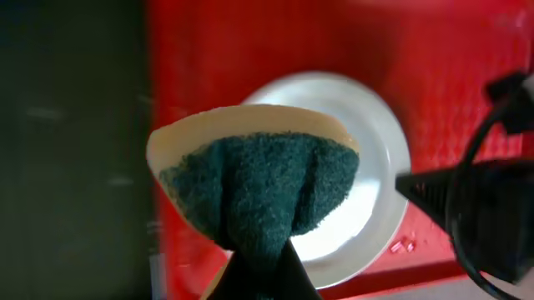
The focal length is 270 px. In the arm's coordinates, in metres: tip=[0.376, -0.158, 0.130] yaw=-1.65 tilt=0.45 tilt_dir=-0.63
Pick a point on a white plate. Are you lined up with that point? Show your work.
White plate: pixel (340, 247)
Going straight down, the gripper lands at: (226, 177)
Error right in the picture ≈ 0.110 m
Error up in the picture ≈ -0.072 m
Picture right, in the arm's axes = (cos(yaw), sin(yaw)) = (cos(-1.65), sin(-1.65)) = (-0.079, -0.997)
Picture up, in the arm's axes = (-sin(yaw), cos(yaw)) = (0.997, -0.079)
Move = error right · picture right + error up · picture up = 0.110 · (-0.079, -0.997) + (-0.072) · (0.997, -0.079) = (-0.080, -0.104) m
New position = tip + move = (0.376, -0.158) + (-0.080, -0.104) = (0.296, -0.262) m
Length of the move = √((-0.080)² + (-0.104)²) = 0.131 m
Lined up (within 0.02 m)? 0.131 ≥ 0.02, so no
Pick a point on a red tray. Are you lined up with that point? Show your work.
Red tray: pixel (423, 48)
Going straight down, the gripper lands at: (226, 177)
Error right in the picture ≈ 0.193 m
Error up in the picture ≈ 0.124 m
Picture right, in the arm's axes = (cos(yaw), sin(yaw)) = (cos(-1.65), sin(-1.65)) = (-0.079, -0.997)
Picture up, in the arm's axes = (-sin(yaw), cos(yaw)) = (0.997, -0.079)
Move = error right · picture right + error up · picture up = 0.193 · (-0.079, -0.997) + 0.124 · (0.997, -0.079) = (0.108, -0.202) m
New position = tip + move = (0.376, -0.158) + (0.108, -0.202) = (0.484, -0.360) m
Length of the move = √(0.108² + (-0.202)²) = 0.229 m
Lined up (within 0.02 m)? 0.229 ≥ 0.02, so no
